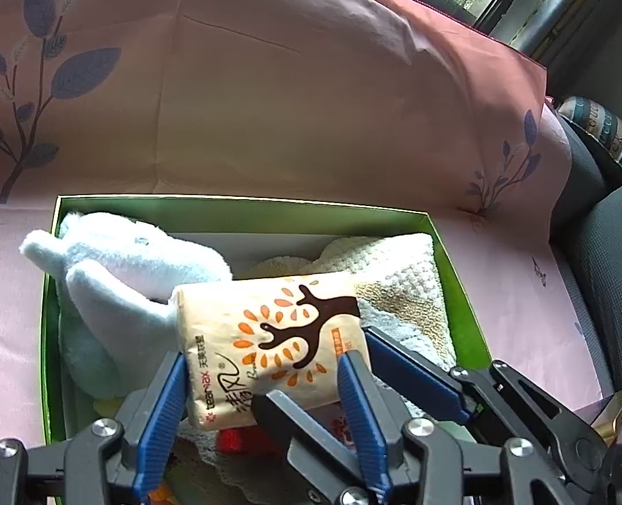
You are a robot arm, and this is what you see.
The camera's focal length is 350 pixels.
Which object has the greater depth, pixel [282, 431] or pixel [96, 376]?
Answer:
pixel [96, 376]
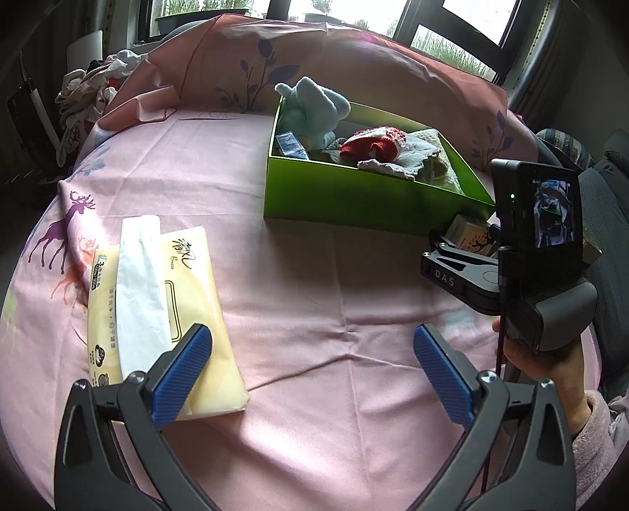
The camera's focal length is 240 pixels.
Which object has the greater depth, pixel [262, 275] or pixel [310, 121]?
Answer:
pixel [310, 121]
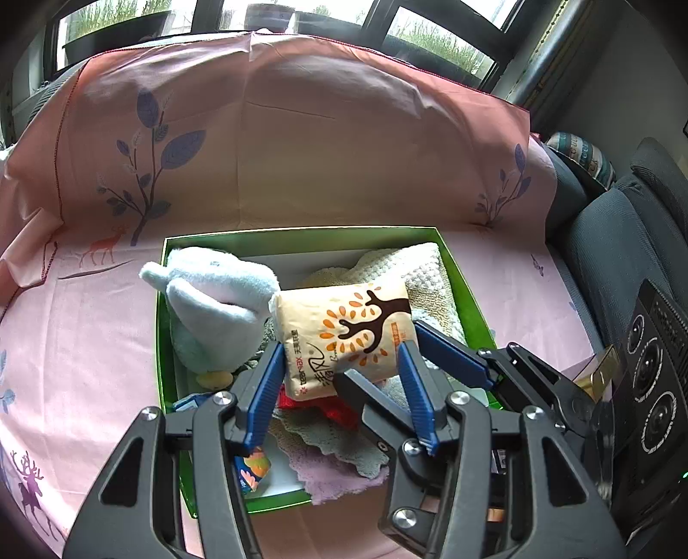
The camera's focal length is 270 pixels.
Which object has the greater depth, pixel [229, 493] or pixel [274, 185]?
Answer:
pixel [274, 185]
